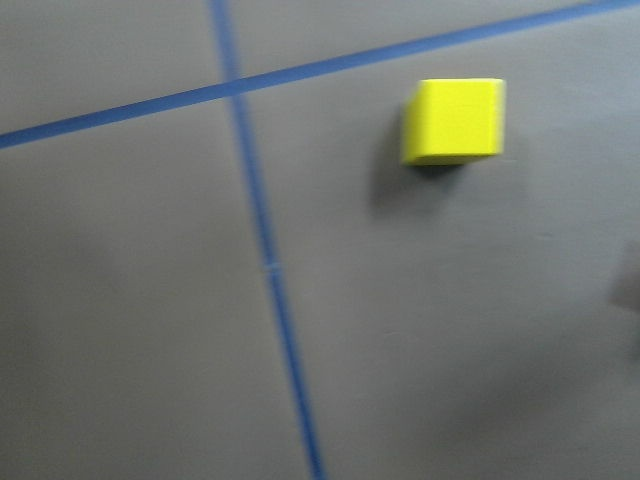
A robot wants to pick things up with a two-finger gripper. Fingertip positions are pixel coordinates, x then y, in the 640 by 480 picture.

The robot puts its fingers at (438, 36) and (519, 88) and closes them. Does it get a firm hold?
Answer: No

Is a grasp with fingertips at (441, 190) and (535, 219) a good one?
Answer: No

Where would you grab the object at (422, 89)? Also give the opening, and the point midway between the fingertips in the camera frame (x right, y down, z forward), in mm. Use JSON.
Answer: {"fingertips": [[443, 179], [445, 73]], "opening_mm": 73, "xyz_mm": [86, -80, 321]}

